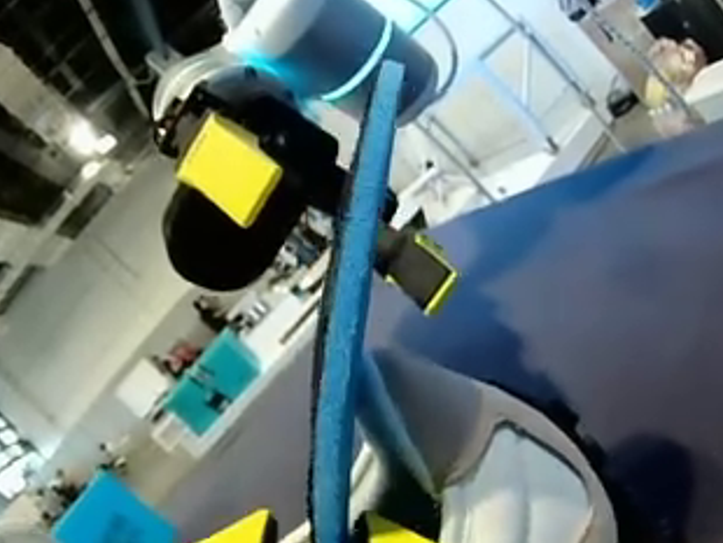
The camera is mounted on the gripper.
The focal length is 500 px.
(1) Given the spot at 623,355 and the spot at 623,287, return the one closer to the camera.
Solution: It looks like the spot at 623,355 is nearer.
(2) depth check: the spot at 187,26 beyond the spot at 511,276? (Y/N)
Solution: Y
(3) Say how far the spot at 50,140 is from the spot at 623,287.
Solution: approx 7403 mm
(4) How far are the spot at 187,26 and the spot at 623,355 from each other?
Solution: The distance is about 7537 mm.
